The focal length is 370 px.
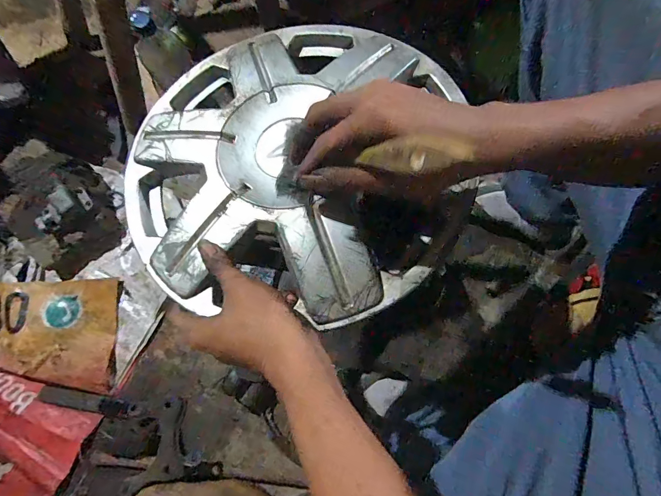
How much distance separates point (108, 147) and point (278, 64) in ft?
2.136

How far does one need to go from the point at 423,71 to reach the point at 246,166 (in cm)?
21.3

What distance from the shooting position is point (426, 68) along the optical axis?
0.392 metres

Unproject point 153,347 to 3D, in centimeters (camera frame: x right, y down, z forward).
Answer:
(-36.1, 20.2, 74.3)

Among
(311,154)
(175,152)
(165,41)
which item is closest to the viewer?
(311,154)

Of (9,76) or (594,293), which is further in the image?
(9,76)

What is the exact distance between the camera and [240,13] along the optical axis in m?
1.010

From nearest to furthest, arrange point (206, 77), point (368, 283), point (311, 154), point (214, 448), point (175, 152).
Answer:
1. point (311, 154)
2. point (368, 283)
3. point (175, 152)
4. point (206, 77)
5. point (214, 448)

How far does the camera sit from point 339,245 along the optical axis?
321 mm

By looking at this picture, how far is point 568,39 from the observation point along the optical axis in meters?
0.439

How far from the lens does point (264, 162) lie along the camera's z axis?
36.4cm

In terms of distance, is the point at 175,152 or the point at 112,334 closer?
the point at 175,152

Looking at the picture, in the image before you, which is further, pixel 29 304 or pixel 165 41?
pixel 29 304

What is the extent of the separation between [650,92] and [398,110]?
0.687ft

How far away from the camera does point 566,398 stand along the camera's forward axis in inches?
15.11

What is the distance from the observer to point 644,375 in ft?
1.205

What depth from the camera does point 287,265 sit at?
32.0cm

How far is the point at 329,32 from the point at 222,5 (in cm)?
75.5

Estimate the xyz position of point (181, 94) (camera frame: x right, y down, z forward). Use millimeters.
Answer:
(-175, -180, 425)

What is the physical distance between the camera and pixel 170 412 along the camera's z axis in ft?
2.316

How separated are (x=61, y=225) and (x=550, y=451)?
88.1cm

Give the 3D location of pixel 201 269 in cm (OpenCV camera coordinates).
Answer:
(-11.6, 1.9, 32.8)

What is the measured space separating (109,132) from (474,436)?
3.059ft
